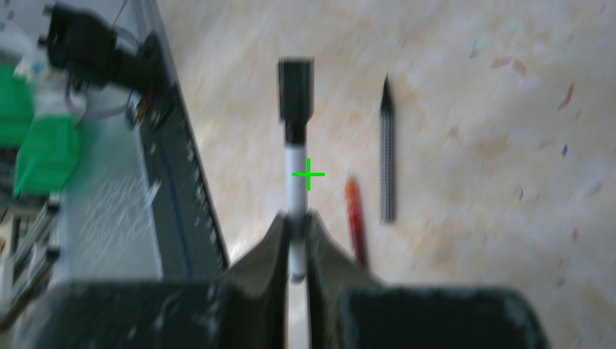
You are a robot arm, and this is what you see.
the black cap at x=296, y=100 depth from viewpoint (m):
0.12
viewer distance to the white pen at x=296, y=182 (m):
0.13
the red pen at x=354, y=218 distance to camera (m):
0.25
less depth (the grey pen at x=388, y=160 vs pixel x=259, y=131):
grey pen at x=388, y=160
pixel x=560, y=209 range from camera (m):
0.18
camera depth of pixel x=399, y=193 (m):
0.24
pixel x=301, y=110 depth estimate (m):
0.12
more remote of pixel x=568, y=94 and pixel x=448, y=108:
pixel x=448, y=108
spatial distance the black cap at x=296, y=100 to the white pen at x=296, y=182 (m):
0.03
